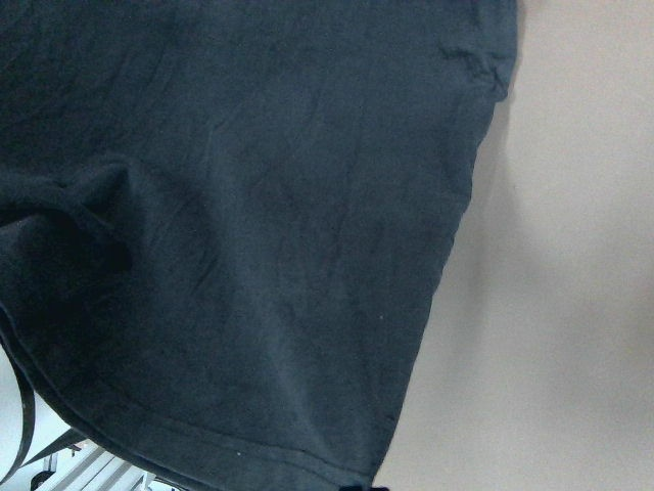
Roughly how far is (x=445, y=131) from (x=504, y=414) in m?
0.223

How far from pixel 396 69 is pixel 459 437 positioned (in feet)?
0.966

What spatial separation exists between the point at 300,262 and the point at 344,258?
0.033m

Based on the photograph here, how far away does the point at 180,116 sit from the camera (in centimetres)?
38.8

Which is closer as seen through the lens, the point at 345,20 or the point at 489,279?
the point at 489,279

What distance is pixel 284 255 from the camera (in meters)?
0.349

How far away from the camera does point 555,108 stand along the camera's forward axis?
0.329 metres

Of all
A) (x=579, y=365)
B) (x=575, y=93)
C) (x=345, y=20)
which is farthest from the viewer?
(x=345, y=20)

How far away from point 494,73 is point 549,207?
4.09 inches

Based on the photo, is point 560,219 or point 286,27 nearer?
point 560,219

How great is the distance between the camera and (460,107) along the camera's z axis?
0.353m

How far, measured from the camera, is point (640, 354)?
0.339 metres

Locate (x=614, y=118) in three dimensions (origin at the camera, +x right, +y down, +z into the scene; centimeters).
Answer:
(19.6, -8.6, 32.2)

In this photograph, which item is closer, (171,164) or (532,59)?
(532,59)

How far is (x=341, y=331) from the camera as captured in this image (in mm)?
341

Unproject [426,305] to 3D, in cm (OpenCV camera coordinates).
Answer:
(7.4, 4.6, 35.3)

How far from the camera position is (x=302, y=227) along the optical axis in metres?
0.354

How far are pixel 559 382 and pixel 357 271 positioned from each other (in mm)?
173

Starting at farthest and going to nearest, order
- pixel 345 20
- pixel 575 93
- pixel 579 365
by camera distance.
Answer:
pixel 345 20
pixel 579 365
pixel 575 93

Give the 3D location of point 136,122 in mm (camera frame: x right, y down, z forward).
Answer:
(-160, -102, 395)

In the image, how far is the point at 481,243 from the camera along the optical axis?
348mm

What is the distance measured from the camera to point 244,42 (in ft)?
1.280

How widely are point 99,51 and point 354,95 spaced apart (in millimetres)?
232
